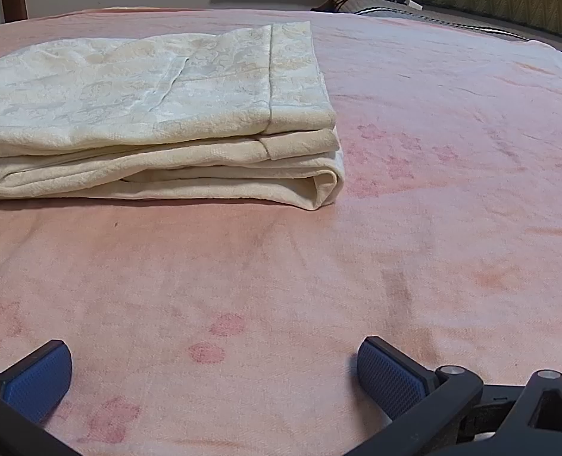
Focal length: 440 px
### Depth estimate for pixel (304, 77), please. In cm, please. Tell me briefly.
Somewhere near 28.4 cm.

### For pixel (379, 305) and pixel (480, 176), whose distance to the camera is larger? Tell me briefly.
Pixel (480, 176), it's more distant.

### Please compare pixel (160, 298) and pixel (346, 436) and say which is nearer to the camera. Tell me briefly.
It looks like pixel (346, 436) is nearer.

### Nearer to camera: pixel (369, 285), or pixel (327, 165)? Tell me briefly.
Pixel (369, 285) is closer to the camera.

